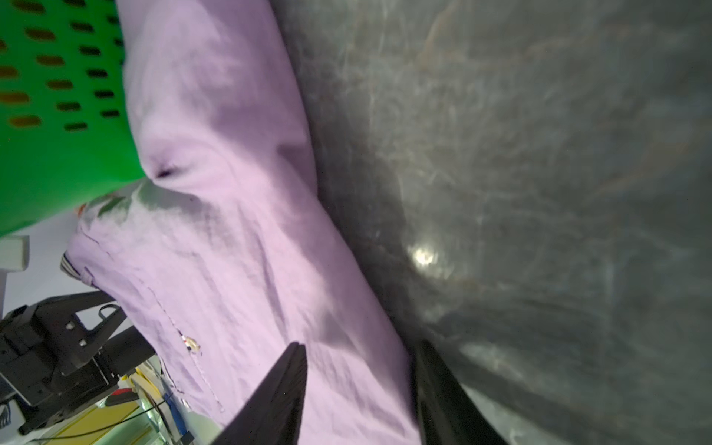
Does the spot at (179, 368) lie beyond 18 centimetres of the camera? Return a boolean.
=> true
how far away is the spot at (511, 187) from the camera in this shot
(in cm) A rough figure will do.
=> roughly 6 centimetres
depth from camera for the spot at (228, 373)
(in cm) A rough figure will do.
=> roughly 20 centimetres
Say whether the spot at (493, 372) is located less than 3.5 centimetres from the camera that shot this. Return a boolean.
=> false
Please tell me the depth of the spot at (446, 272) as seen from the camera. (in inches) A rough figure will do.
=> roughly 3 inches
